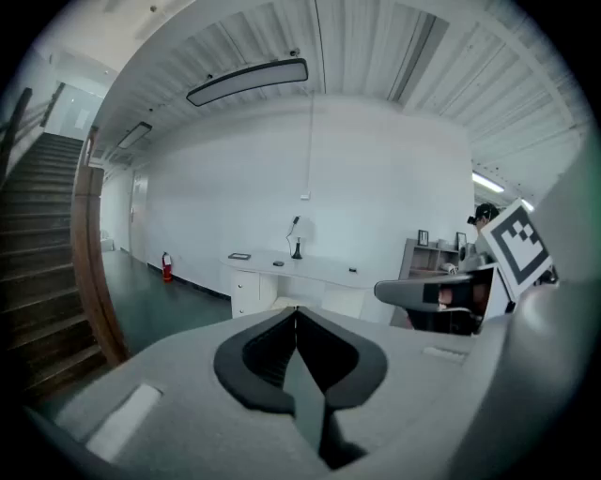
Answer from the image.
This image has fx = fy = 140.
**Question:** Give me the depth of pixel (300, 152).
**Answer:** Around 4.4 feet.

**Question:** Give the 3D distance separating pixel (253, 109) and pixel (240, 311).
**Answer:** Around 7.4 feet.

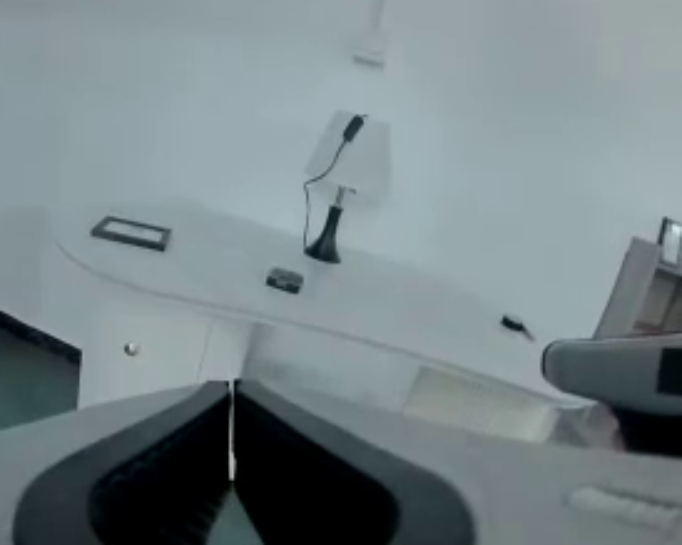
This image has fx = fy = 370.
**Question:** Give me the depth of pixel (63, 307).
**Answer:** Around 3.9 feet.

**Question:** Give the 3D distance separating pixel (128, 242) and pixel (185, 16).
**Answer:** Around 2.5 feet.

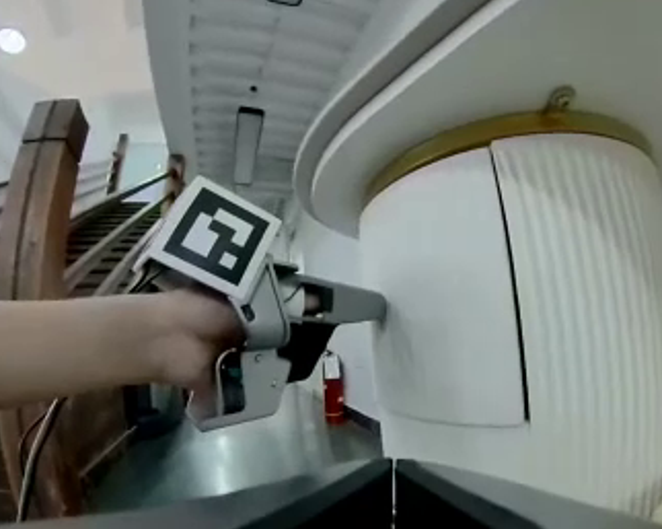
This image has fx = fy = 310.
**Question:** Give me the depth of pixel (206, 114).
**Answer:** Around 9.4 feet.

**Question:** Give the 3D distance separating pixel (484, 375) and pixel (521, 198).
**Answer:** Around 0.5 feet.

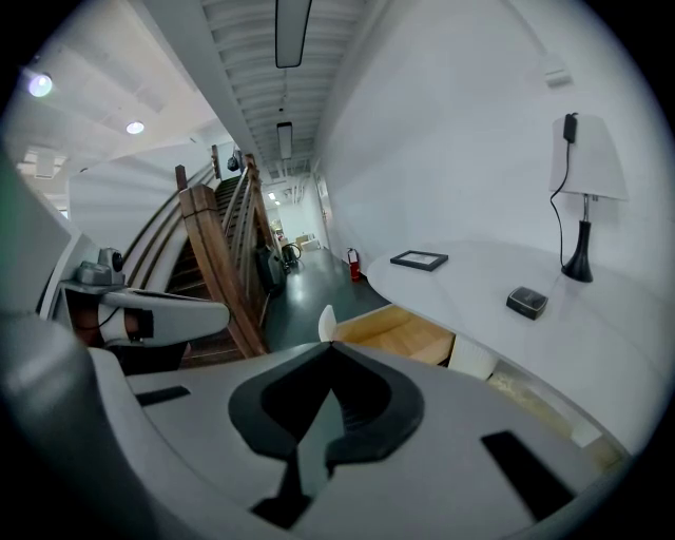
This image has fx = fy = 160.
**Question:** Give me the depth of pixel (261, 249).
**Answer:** Around 7.3 feet.

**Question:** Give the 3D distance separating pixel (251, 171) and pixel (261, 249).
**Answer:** Around 5.0 feet.

